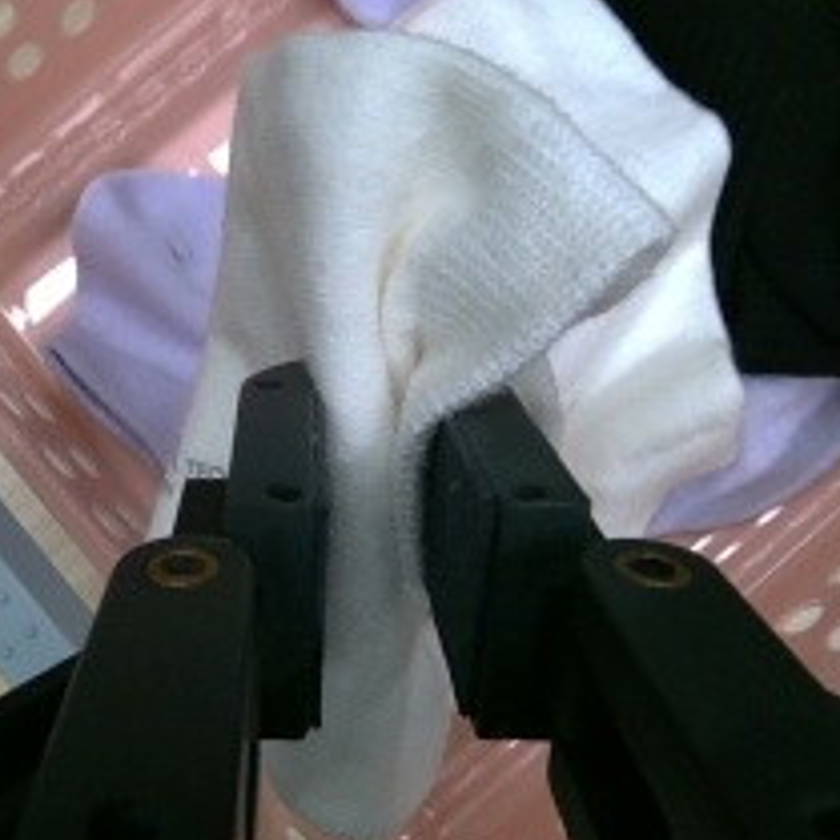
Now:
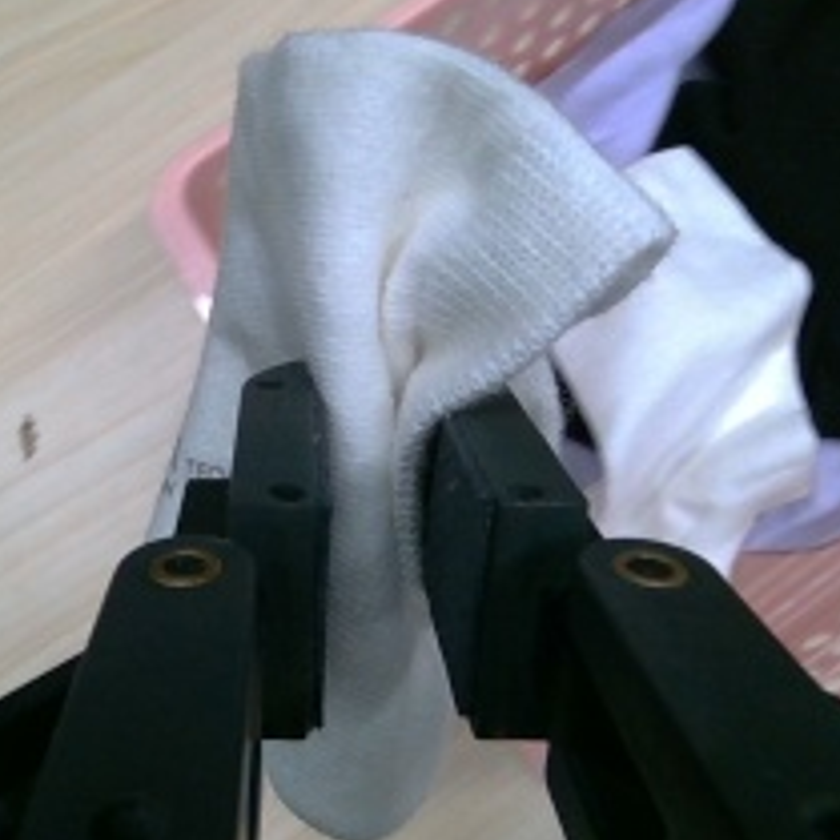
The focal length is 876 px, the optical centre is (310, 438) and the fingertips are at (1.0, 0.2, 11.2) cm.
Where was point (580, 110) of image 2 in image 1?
out of view
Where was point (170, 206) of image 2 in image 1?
out of view
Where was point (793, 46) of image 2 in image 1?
out of view
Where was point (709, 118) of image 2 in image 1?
out of view
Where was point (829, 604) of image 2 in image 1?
[771, 589]
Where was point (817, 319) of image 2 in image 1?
[740, 199]
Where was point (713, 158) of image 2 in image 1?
out of view
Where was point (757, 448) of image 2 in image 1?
[660, 405]
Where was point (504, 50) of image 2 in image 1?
out of view
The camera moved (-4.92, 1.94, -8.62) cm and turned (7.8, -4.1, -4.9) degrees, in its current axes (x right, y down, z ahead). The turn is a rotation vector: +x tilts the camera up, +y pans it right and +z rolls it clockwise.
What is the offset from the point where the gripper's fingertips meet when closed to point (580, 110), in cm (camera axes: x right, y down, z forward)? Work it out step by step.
Match in image 1: out of view, so can't triangulate
Estimated depth ≈ 28.6 cm
Right of the camera = (x - centre x) · depth / focal length = (580 - 310) · 28.6 / 876 = 8.8 cm
Down from the camera = (y - centre y) · depth / focal length = (110 - 438) · 28.6 / 876 = -10.7 cm
From the fingertips = (right, down, depth) - fingertips = (8.8, -10.7, 28.6) - (1.0, 0.2, 11.2) = (7.8, -10.9, 17.4) cm
If I closed now, would that point be between the fingertips? no
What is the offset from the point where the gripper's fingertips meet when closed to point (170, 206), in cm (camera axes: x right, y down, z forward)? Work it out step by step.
Match in image 1: out of view, so can't triangulate
Estimated depth ≈ 22.4 cm
Right of the camera = (x - centre x) · depth / focal length = (170 - 310) · 22.4 / 876 = -3.6 cm
Down from the camera = (y - centre y) · depth / focal length = (206 - 438) · 22.4 / 876 = -5.9 cm
From the fingertips = (right, down, depth) - fingertips = (-3.6, -5.9, 22.4) - (1.0, 0.2, 11.2) = (-4.6, -6.1, 11.2) cm
If I closed now, would that point be between the fingertips? no
